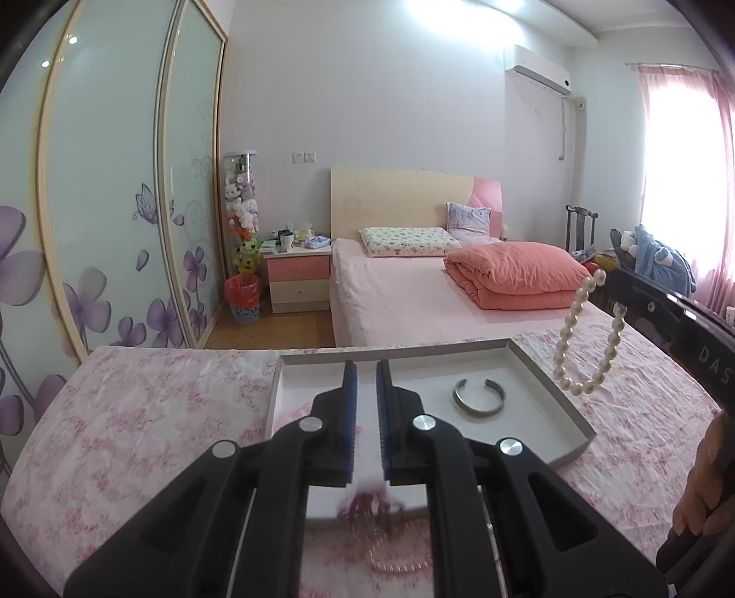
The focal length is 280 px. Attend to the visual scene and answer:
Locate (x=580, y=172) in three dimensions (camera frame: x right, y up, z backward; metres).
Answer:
(2.352, 1.401, -2.206)

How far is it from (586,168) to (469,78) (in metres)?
1.597

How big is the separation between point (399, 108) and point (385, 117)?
14.4 cm

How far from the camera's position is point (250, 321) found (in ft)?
6.165

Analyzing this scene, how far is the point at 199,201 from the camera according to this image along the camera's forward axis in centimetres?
154.3

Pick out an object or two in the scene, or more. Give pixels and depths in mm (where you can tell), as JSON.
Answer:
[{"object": "bed", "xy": [414, 295], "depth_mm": 1325}, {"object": "pearl bracelet", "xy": [586, 341]}, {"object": "pink pearl strand", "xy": [400, 559]}, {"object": "silver cuff", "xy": [479, 398], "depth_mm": 314}, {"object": "pink floral cloth", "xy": [138, 414], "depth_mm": 243}, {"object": "blurred dark red bead bracelet", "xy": [370, 508]}]

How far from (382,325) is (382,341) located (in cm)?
10.3

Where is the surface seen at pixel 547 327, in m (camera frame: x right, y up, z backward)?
(0.798, -0.120, -1.062)

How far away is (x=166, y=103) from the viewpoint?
868mm

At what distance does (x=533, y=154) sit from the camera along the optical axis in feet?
7.098

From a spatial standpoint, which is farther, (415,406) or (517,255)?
(517,255)

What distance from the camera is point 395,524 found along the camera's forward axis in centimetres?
17.7

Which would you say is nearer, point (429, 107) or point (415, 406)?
point (415, 406)

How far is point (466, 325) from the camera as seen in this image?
1082mm

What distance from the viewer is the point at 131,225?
862 mm

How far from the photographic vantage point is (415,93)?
1.816 metres

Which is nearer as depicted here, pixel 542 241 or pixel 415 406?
pixel 415 406

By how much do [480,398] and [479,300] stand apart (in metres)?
1.006
